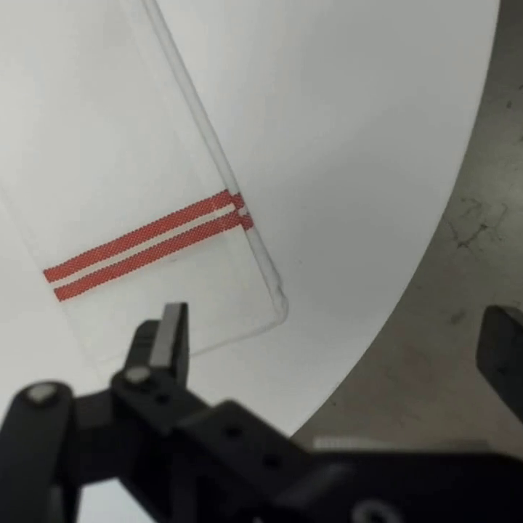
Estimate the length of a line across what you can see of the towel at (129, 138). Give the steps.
Physical size ~ 13.8 cm
Opposite edges: (6, 203), (198, 102)
Size in pixels = sqrt((198 - 6)**2 + (203 - 102)**2) = 217 px
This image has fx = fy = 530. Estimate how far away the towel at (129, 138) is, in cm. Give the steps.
Distance from the camera = focal length * physical size / size in pixels = 530 * 13.8 / 217 = 33.7 cm
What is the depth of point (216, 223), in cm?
34.6
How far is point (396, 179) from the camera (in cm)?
33.9
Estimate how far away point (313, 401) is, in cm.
38.8
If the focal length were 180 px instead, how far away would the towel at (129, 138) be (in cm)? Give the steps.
Distance from the camera = focal length * physical size / size in pixels = 180 * 13.8 / 217 = 11.4 cm
